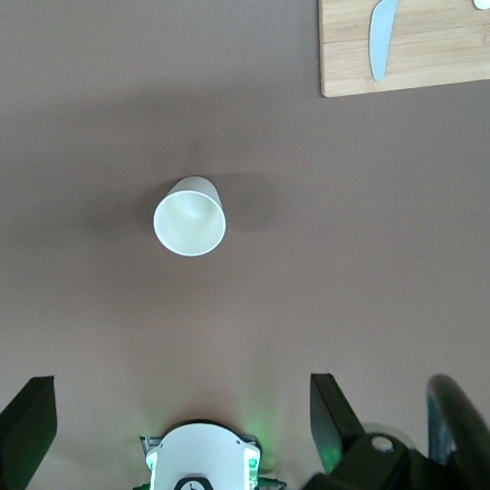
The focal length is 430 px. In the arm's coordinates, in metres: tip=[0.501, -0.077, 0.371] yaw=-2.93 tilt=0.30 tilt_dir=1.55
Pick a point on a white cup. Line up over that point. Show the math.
White cup: at (190, 219)
Going straight down, the gripper lands at: (220, 148)
Offset right in the picture ≈ -0.034 m
Offset up in the picture ≈ -0.080 m
Picture right, in the arm's axes = (cos(yaw), sin(yaw)) = (cos(-2.93), sin(-2.93)) = (-0.978, -0.210)
Picture up, in the arm's axes = (-sin(yaw), cos(yaw)) = (0.210, -0.978)
Move = offset right × picture right + offset up × picture up = -0.034 × (-0.978, -0.210) + (-0.080) × (0.210, -0.978) = (0.016, 0.085) m
Target = tip + move = (0.501, -0.077) + (0.016, 0.085) = (0.517, 0.008) m
Length of the move = √(0.016² + 0.085²) = 0.086 m
Lined up to begin with (within 0.02 m)? 0.086 ≥ 0.02, so no
